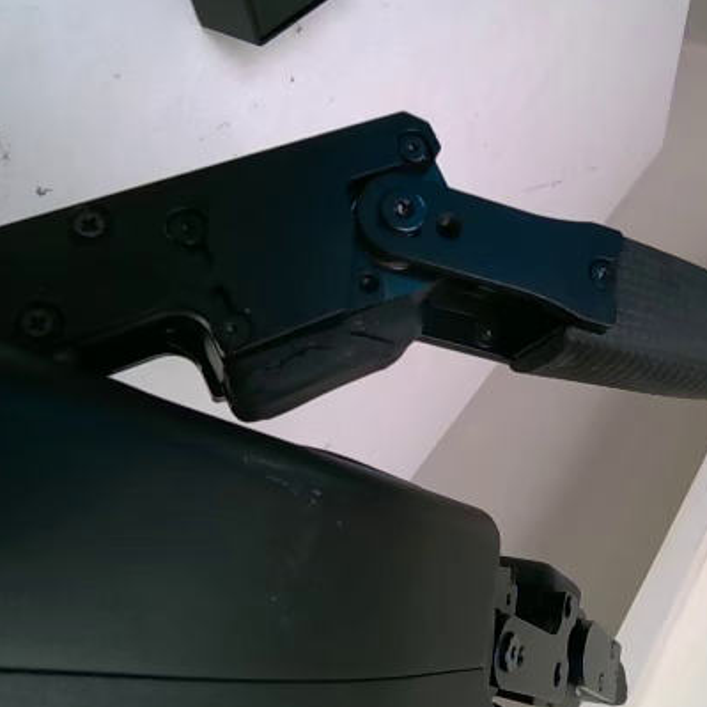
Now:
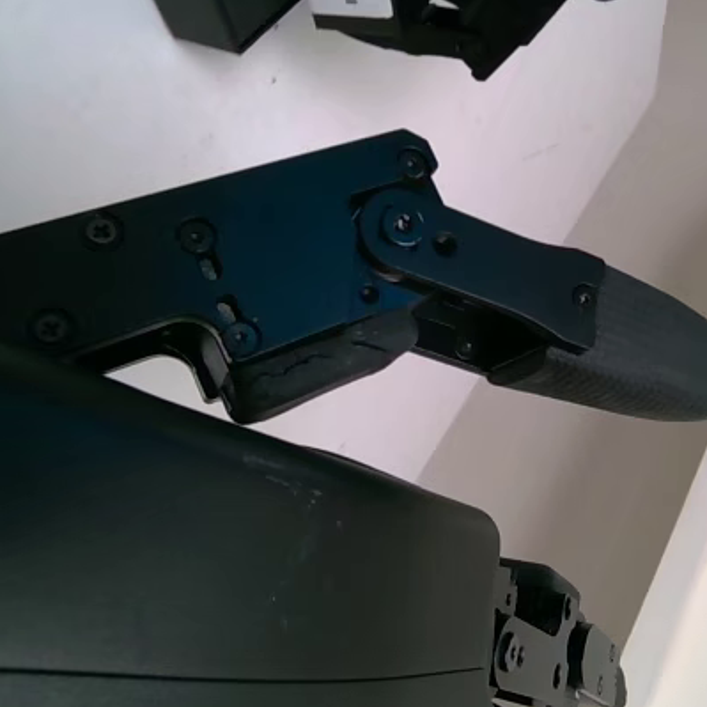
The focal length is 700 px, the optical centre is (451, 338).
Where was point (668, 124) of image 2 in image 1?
[677, 177]
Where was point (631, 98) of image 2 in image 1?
[640, 145]
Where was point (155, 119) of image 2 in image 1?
[176, 101]
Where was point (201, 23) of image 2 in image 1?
[228, 16]
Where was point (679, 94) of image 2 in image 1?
[689, 150]
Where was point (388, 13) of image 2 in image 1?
moved
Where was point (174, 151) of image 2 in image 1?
[191, 133]
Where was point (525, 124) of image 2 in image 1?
[532, 156]
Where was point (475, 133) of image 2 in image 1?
[483, 158]
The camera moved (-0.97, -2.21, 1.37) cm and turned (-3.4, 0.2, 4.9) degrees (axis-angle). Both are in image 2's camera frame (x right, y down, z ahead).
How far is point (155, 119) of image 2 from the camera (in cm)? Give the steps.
Match in image 1: (176, 101)
Lens distortion: small
Without the rotation = (176, 101) rotated by (3.4, -0.2, -4.9) degrees = (146, 79)
Shift in y = 79 - 119 = -40 px
Pixels from centre = 79 - 338 = -259 px
Depth = (focal length * move down - pixels from centre * move ahead) / shift = (700 * (-2.21) - (-259) * 1.37) / (-40) = (-1547 - (-354.83)) / (-40) = -1192.17 / (-40) = 29.8 cm
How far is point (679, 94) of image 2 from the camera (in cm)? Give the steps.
Match in image 1: (689, 150)
Lens distortion: small
Without the rotation = (689, 150) rotated by (3.4, -0.2, -4.9) degrees = (672, 85)
Shift in y = 85 - 94 = -9 px, too small to triangulate
Depth ≈ 133.0 cm
